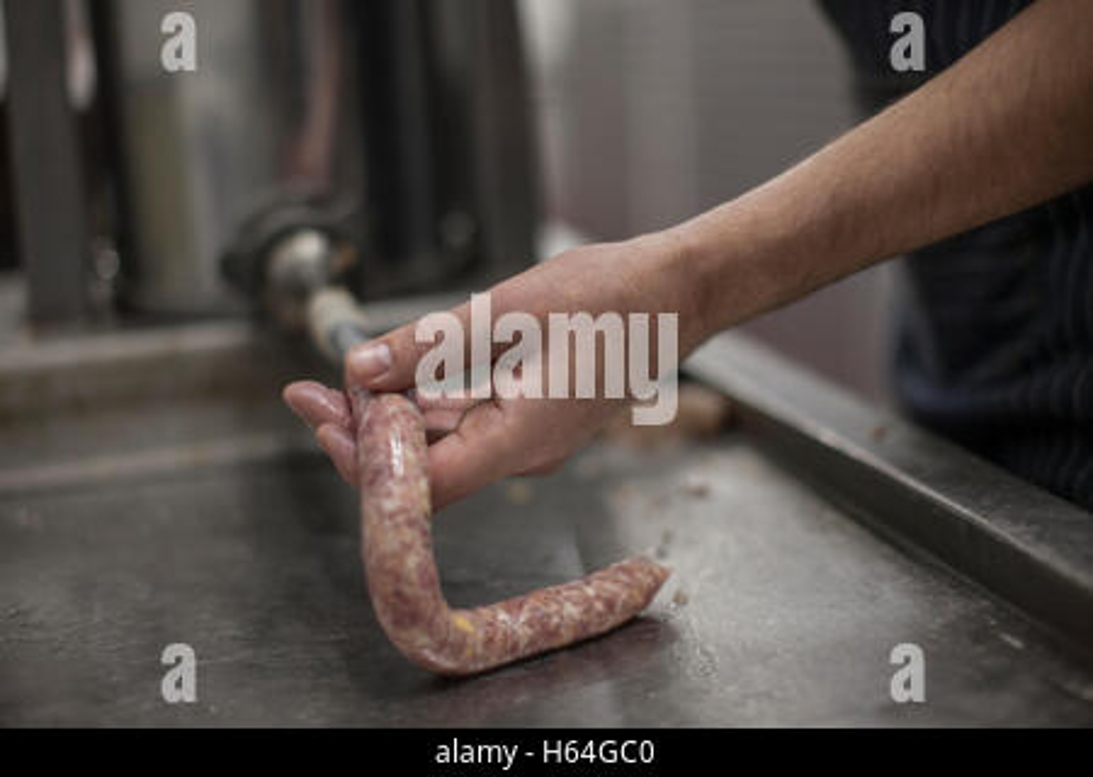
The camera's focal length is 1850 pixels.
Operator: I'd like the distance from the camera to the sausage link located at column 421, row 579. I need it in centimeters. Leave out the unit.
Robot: 84.0
